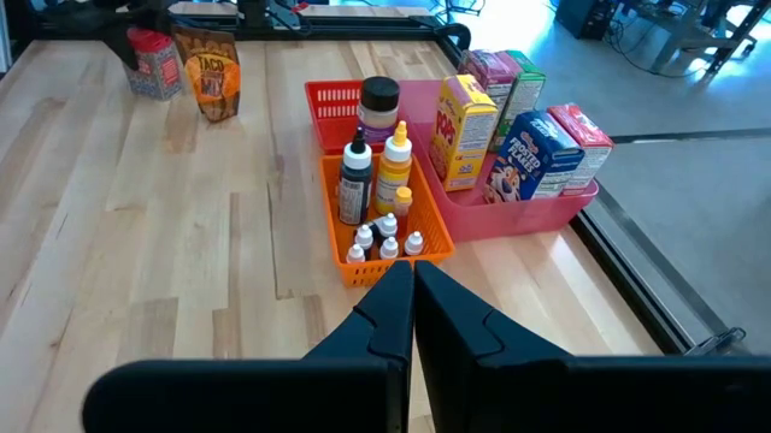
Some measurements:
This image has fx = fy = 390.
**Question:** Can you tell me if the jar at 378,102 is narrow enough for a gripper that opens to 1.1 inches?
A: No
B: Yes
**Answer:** A

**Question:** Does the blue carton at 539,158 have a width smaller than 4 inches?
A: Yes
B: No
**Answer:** A

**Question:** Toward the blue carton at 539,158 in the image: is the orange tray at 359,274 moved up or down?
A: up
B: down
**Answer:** A

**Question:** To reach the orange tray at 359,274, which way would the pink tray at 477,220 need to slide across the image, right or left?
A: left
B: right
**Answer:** A

